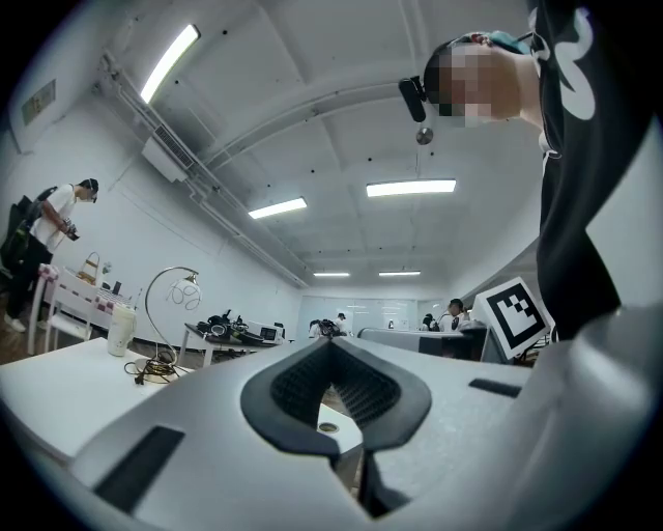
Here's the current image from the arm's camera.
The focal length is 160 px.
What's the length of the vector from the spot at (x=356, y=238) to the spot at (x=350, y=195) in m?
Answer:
1.54 m.
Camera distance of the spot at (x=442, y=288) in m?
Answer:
4.58 m.
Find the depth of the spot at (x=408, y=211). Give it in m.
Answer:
3.19 m.
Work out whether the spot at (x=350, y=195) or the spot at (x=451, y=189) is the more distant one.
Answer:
The spot at (x=350, y=195).
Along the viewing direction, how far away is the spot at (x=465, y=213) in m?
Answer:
2.86 m.
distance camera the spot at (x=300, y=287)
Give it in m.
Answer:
6.44 m.
